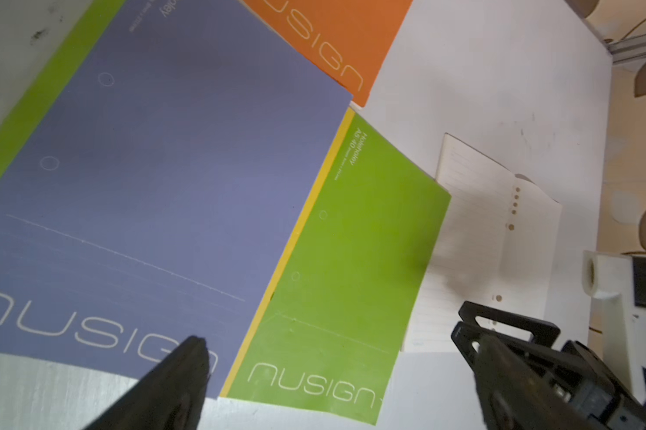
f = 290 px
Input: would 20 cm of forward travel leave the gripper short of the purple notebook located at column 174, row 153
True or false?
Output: False.
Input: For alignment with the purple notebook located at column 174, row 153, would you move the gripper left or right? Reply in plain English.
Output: From what I can see, left.
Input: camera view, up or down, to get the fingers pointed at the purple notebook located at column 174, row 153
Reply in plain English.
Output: Should be up.
